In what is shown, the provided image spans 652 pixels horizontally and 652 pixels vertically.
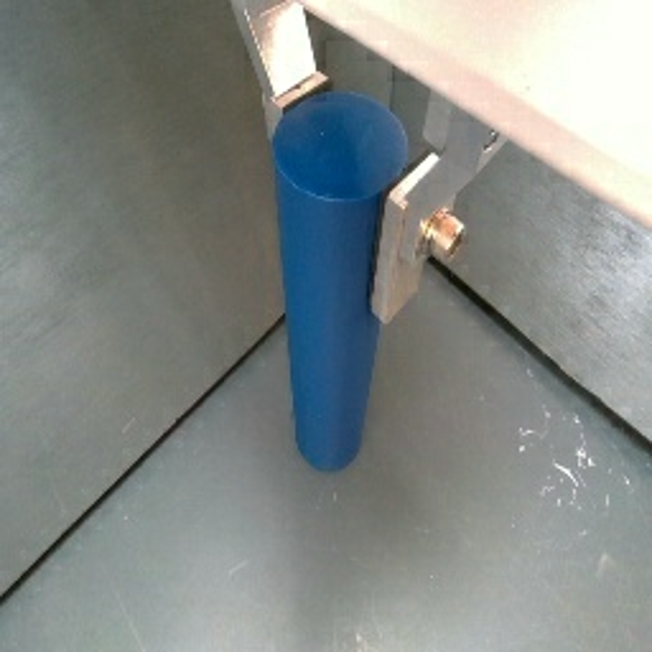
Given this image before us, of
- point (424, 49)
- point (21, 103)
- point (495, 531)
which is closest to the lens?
point (424, 49)

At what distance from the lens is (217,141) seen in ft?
0.78

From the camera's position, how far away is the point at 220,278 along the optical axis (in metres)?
0.24

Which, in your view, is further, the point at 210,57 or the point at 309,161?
the point at 210,57

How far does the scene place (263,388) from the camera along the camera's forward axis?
0.25m

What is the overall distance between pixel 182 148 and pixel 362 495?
0.588ft

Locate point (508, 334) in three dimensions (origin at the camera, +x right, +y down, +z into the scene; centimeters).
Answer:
(13.0, 0.3, 27.2)

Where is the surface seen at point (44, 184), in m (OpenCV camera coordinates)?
(-0.133, -0.053, 0.192)

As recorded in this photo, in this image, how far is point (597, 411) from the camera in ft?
0.81

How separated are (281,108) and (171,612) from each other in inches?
7.28

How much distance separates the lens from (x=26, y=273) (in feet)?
0.63

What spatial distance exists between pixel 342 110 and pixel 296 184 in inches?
1.18

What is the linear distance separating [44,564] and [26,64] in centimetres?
18.7

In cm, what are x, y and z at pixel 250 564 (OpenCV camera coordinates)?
(-3.5, 9.3, 20.8)

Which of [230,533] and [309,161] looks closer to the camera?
[309,161]

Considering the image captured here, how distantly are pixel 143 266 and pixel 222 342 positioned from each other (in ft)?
0.18

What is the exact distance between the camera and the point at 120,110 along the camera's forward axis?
0.21m

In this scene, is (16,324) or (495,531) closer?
(16,324)

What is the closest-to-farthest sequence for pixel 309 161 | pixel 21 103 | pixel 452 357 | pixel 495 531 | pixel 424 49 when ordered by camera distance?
1. pixel 424 49
2. pixel 309 161
3. pixel 21 103
4. pixel 495 531
5. pixel 452 357

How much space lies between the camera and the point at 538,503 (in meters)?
0.22

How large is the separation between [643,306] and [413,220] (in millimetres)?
193

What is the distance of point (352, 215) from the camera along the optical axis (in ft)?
0.42

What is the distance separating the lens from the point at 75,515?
209 mm
